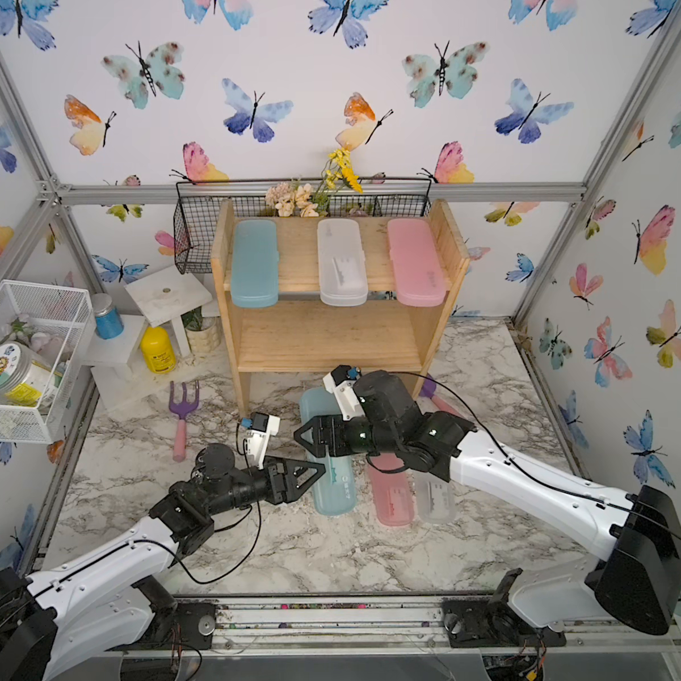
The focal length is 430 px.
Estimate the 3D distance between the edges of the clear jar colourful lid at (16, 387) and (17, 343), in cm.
7.0
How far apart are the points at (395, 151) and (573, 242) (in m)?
0.496
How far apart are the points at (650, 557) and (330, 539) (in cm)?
55.1
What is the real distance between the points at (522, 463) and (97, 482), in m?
0.829
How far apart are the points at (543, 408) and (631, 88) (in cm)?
67.6
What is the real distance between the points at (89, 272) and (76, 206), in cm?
17.5
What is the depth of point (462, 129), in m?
0.878
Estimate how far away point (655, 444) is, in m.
0.798
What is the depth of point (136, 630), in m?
0.614
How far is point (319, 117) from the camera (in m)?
0.868
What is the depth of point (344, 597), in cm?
79.2
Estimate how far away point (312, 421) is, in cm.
68.7
